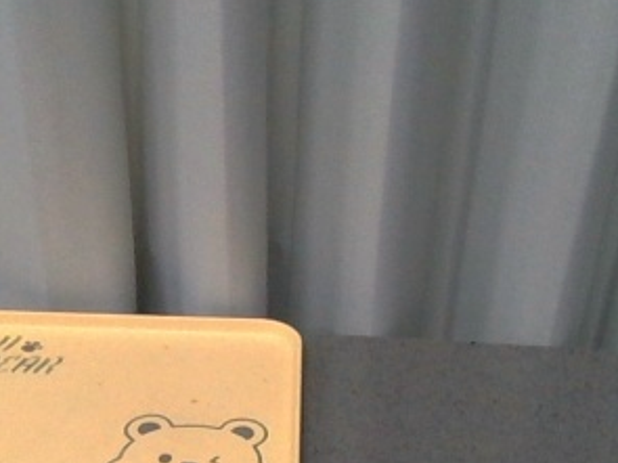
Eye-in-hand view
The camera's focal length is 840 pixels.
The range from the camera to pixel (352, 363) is 652 mm.
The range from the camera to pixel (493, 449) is 555 mm.
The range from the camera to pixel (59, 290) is 676 mm.
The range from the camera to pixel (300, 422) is 574 mm.
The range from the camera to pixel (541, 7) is 615 mm.
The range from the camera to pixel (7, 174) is 636 mm.
